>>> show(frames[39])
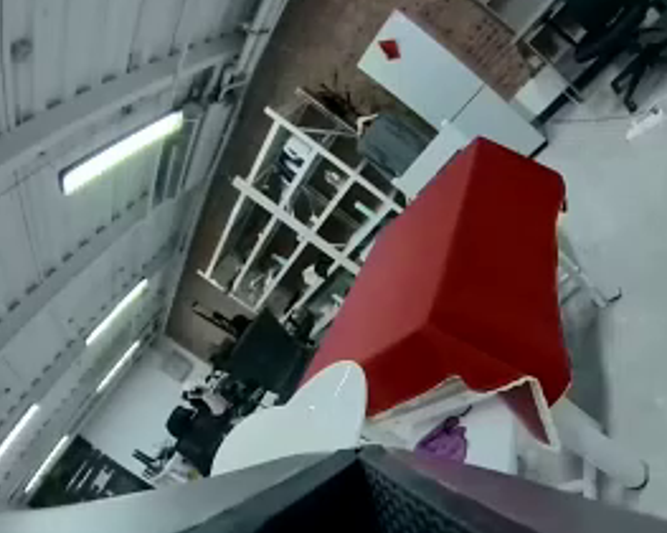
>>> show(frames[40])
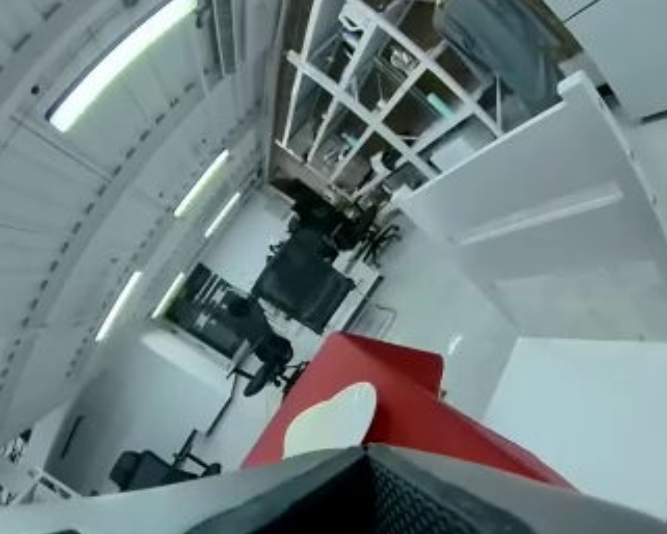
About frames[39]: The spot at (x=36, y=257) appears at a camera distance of two hundred ninety-five centimetres.
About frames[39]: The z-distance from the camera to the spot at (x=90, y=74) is two hundred twenty-seven centimetres.
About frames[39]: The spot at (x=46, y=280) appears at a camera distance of three hundred thirteen centimetres.
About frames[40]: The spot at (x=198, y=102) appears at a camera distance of three hundred fifteen centimetres.
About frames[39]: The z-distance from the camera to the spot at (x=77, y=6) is one hundred seventy-seven centimetres.
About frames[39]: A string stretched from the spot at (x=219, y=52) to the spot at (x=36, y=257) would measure two hundred thirty-eight centimetres.
